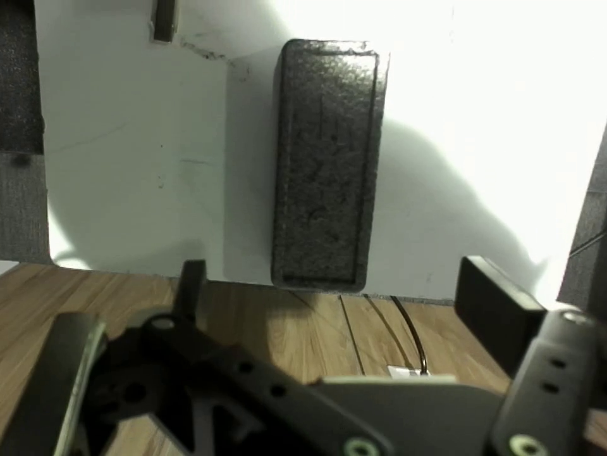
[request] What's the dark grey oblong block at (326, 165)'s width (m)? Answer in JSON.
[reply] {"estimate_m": 0.050}
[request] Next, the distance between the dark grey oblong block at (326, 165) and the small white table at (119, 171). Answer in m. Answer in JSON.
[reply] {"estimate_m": 0.117}
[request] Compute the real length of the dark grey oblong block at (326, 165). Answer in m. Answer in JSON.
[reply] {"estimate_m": 0.126}
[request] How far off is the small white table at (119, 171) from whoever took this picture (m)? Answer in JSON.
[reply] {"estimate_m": 0.265}
